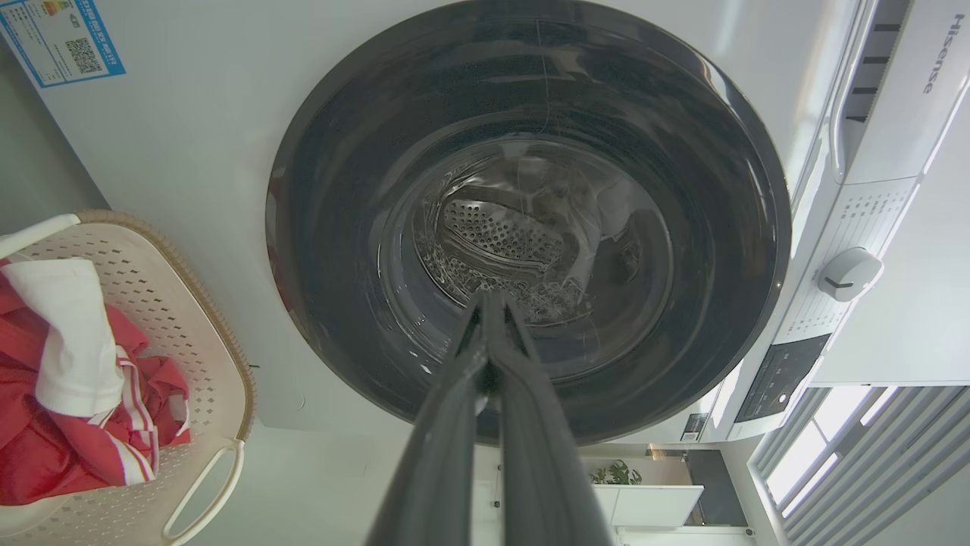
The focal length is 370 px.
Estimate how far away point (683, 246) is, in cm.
33.1
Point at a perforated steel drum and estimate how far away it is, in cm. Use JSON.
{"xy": [500, 234], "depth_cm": 40.5}
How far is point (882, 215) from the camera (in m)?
0.340
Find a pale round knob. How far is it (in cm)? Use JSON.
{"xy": [849, 274], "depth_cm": 35.2}
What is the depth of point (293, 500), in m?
0.806
